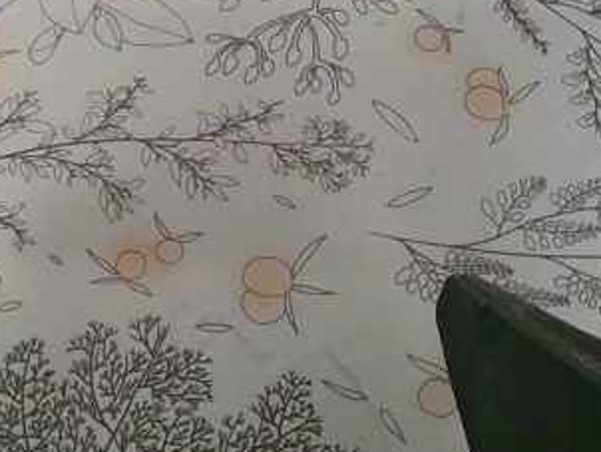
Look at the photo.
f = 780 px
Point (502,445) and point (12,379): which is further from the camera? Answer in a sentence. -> In terms of distance to the camera, between point (502,445) and point (12,379) the larger belongs to point (12,379).
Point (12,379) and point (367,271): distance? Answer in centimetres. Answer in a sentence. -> The straight-line distance between point (12,379) and point (367,271) is 8.1 cm.
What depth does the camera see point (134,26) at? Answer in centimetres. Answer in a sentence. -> The distance between the camera and point (134,26) comes out to 18.6 cm.
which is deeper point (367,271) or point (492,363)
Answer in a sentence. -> Ranking point (367,271) and point (492,363) by depth, the farther comes out as point (367,271).
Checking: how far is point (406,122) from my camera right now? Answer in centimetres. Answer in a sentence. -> The camera is separated from point (406,122) by 18.6 cm.
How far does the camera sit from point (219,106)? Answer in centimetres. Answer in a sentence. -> The depth of point (219,106) is 18.3 cm.
